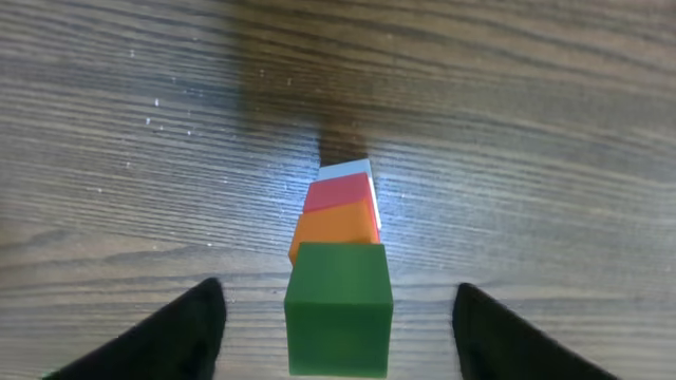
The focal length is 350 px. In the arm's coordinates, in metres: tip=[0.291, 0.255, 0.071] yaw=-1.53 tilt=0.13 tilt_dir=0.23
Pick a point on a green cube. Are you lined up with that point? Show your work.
Green cube: at (340, 306)
Going straight down, the gripper lands at: (337, 299)
Gap right in the image ~ 0.000 m
Gap up in the image ~ 0.010 m, ignoring height (the point only appears below the landing spot because of the viewpoint)
Image right, in the arm's axes = (cos(yaw), sin(yaw)) = (cos(-1.53), sin(-1.53)) = (0.041, -0.999)
Image up, in the arm's axes = (-sin(yaw), cos(yaw)) = (0.999, 0.041)
Move = gap right * image right + gap up * image up = 0.000 * (0.041, -0.999) + 0.010 * (0.999, 0.041) = (0.010, 0.000) m
Goal = tip + move = (0.291, 0.255) + (0.010, 0.000) = (0.301, 0.255) m
Length of the move = sqrt(0.010**2 + 0.000**2) = 0.010 m
Lined up (within 0.02 m)? 0.010 < 0.02, so yes
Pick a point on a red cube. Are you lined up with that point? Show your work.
Red cube: at (340, 194)
Going straight down, the gripper lands at: (337, 299)
Gap right in the image ~ -0.001 m
Gap up in the image ~ 0.016 m
Image right, in the arm's axes = (cos(yaw), sin(yaw)) = (cos(-1.53), sin(-1.53)) = (0.041, -0.999)
Image up, in the arm's axes = (-sin(yaw), cos(yaw)) = (0.999, 0.041)
Move = gap right * image right + gap up * image up = -0.001 * (0.041, -0.999) + 0.016 * (0.999, 0.041) = (0.016, 0.002) m
Goal = tip + move = (0.291, 0.255) + (0.016, 0.002) = (0.307, 0.257) m
Length of the move = sqrt(0.016**2 + 0.002**2) = 0.016 m
Lined up (within 0.02 m)? 0.016 < 0.02, so yes
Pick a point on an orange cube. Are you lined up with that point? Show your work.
Orange cube: at (333, 228)
Going straight down, the gripper lands at: (337, 299)
Gap right in the image ~ -0.002 m
Gap up in the image ~ 0.013 m
Image right, in the arm's axes = (cos(yaw), sin(yaw)) = (cos(-1.53), sin(-1.53)) = (0.041, -0.999)
Image up, in the arm's axes = (-sin(yaw), cos(yaw)) = (0.999, 0.041)
Move = gap right * image right + gap up * image up = -0.002 * (0.041, -0.999) + 0.013 * (0.999, 0.041) = (0.013, 0.003) m
Goal = tip + move = (0.291, 0.255) + (0.013, 0.003) = (0.304, 0.258) m
Length of the move = sqrt(0.013**2 + 0.003**2) = 0.013 m
Lined up (within 0.02 m)? 0.013 < 0.02, so yes
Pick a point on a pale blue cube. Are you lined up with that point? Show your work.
Pale blue cube: at (345, 168)
Going straight down, the gripper lands at: (337, 299)
Gap right in the image ~ 0.001 m
Gap up in the image ~ 0.016 m
Image right, in the arm's axes = (cos(yaw), sin(yaw)) = (cos(-1.53), sin(-1.53)) = (0.041, -0.999)
Image up, in the arm's axes = (-sin(yaw), cos(yaw)) = (0.999, 0.041)
Move = gap right * image right + gap up * image up = 0.001 * (0.041, -0.999) + 0.016 * (0.999, 0.041) = (0.016, 0.000) m
Goal = tip + move = (0.291, 0.255) + (0.016, 0.000) = (0.307, 0.255) m
Length of the move = sqrt(0.016**2 + 0.000**2) = 0.016 m
Lined up (within 0.02 m)? 0.016 < 0.02, so yes
